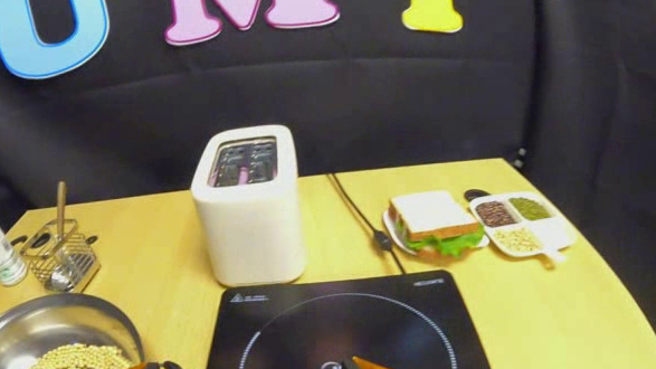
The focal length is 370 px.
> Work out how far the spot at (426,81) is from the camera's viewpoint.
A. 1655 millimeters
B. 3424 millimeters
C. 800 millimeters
C
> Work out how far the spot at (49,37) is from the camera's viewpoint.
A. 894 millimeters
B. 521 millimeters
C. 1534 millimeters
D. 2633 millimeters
B
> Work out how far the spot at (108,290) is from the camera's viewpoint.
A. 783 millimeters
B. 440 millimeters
B
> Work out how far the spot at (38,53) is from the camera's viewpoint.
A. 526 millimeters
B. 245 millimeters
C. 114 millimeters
A
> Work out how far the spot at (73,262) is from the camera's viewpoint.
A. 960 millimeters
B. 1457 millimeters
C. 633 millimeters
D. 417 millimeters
D
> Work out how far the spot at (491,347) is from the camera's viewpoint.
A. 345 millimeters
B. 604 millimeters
A
